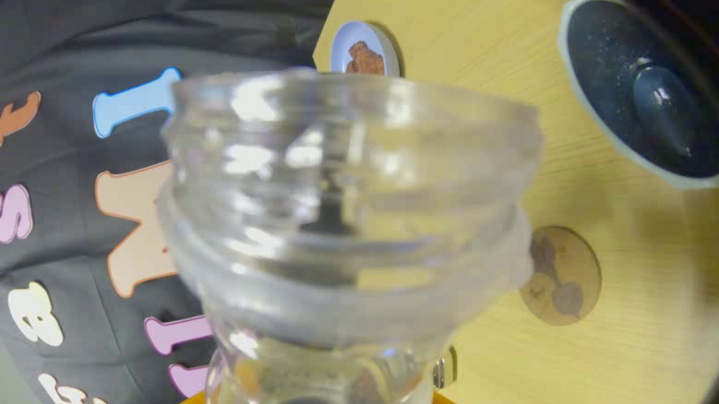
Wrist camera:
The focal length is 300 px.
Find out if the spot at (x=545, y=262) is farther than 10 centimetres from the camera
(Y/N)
Y.

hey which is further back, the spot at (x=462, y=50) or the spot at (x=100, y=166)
The spot at (x=100, y=166).

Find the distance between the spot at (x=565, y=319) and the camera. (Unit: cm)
19.1 centimetres.

